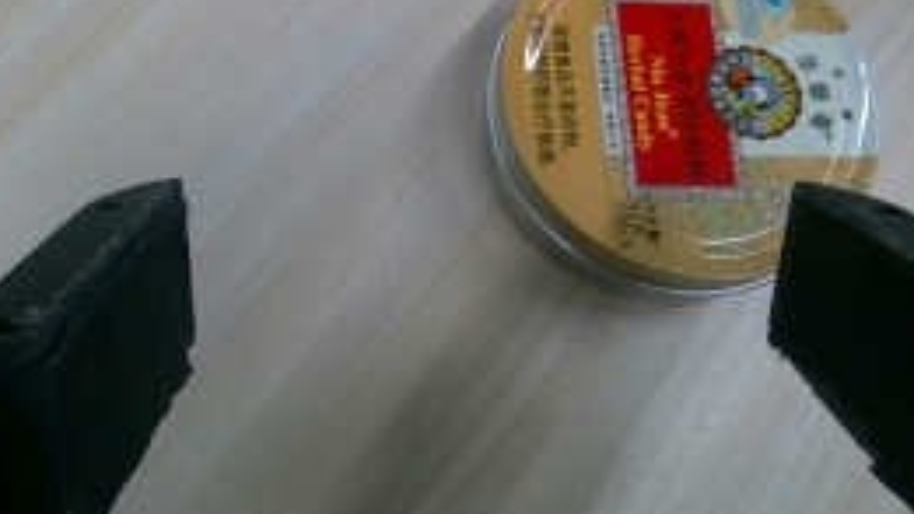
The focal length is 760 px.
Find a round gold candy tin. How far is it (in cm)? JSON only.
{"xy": [681, 99], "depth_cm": 13.6}
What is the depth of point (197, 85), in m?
0.156
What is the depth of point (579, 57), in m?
0.138
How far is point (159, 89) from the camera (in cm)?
15.5
